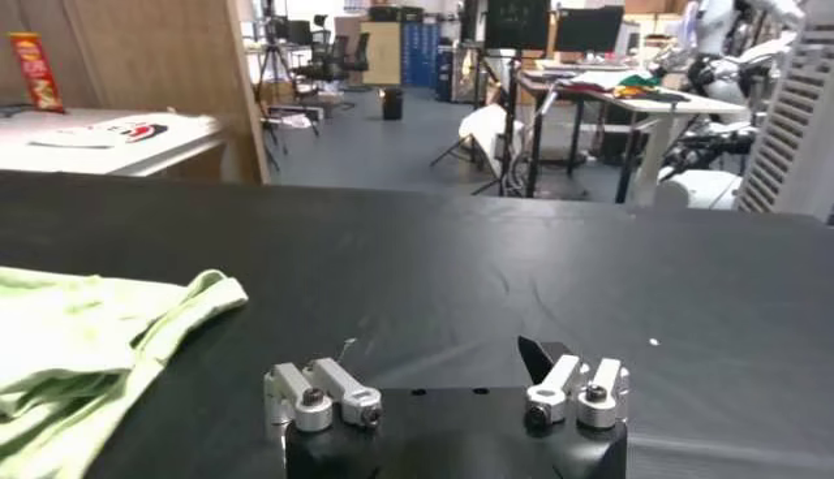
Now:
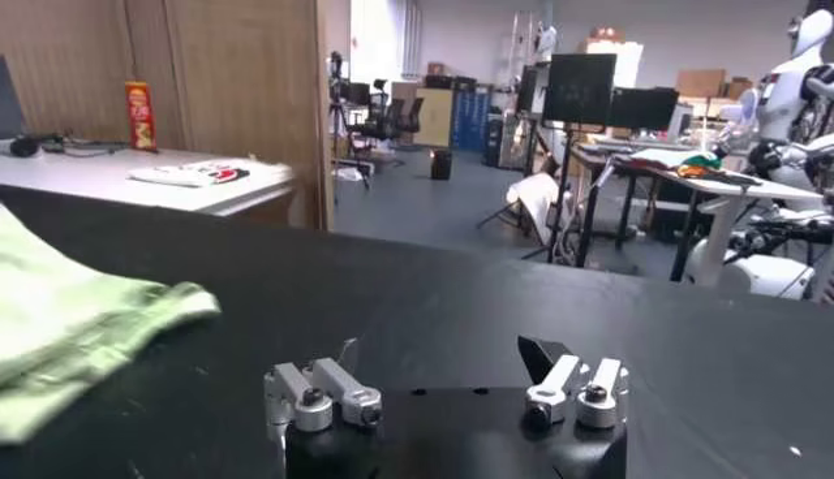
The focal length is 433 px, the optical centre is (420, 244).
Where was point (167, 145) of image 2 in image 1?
[76, 103]
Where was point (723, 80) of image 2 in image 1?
out of view
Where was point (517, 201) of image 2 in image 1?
[469, 135]
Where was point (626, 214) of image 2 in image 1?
[575, 140]
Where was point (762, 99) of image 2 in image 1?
[699, 12]
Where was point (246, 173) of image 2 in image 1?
[165, 129]
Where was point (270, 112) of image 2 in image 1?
[188, 59]
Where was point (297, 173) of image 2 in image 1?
[224, 125]
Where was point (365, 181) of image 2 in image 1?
[314, 128]
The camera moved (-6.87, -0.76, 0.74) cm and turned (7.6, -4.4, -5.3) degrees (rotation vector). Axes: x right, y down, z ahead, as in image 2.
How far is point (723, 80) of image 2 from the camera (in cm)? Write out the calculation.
Same point in image 1: out of view, so can't triangulate
Depth ≈ 557.8 cm
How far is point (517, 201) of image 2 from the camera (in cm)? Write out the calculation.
Same point in image 1: (469, 135)
Lens distortion: small
Corrected for the turn = (469, 135) rotated by (-7.6, 4.4, 5.3) degrees = (509, 200)
Parallax in x = 509 - 517 = -8 px, too small to triangulate
Depth ≈ 357.5 cm
